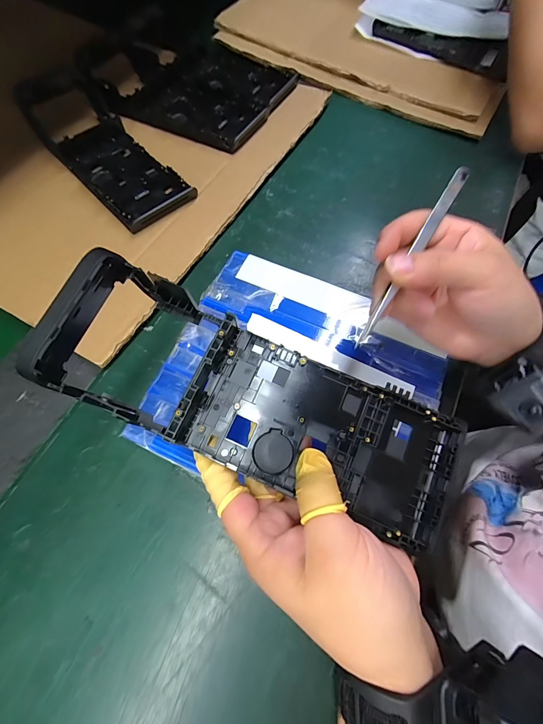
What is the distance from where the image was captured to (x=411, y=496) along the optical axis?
0.18 m

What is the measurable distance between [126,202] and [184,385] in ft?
0.68

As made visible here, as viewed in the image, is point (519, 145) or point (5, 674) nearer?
point (5, 674)

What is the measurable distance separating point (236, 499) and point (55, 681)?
0.16 metres

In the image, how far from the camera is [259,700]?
7.29 inches

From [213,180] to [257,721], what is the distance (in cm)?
42.9

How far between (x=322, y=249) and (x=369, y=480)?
229 mm

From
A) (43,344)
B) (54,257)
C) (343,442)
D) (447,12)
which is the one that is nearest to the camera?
(43,344)

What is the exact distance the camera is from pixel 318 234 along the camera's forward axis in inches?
13.11

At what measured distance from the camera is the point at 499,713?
0.12 m

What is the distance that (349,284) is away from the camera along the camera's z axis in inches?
12.11

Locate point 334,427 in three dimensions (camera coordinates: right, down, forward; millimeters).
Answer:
(35, 37, 184)

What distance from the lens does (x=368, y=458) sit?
7.06 inches

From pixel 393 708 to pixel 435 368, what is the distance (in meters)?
0.21

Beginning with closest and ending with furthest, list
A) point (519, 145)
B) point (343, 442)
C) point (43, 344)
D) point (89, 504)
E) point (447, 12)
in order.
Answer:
1. point (43, 344)
2. point (343, 442)
3. point (89, 504)
4. point (519, 145)
5. point (447, 12)

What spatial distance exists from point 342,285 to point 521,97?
280mm

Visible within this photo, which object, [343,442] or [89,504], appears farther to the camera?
[89,504]

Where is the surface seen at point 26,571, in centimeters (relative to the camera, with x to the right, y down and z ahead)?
(-15.6, 13.3, 21.0)

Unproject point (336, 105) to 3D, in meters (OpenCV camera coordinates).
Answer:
(0.081, -0.320, 0.412)

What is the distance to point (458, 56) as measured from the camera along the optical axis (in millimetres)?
421

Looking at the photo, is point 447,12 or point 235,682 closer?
point 235,682

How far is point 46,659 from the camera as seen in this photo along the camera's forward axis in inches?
7.60

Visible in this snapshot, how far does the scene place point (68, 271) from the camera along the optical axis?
0.987 feet
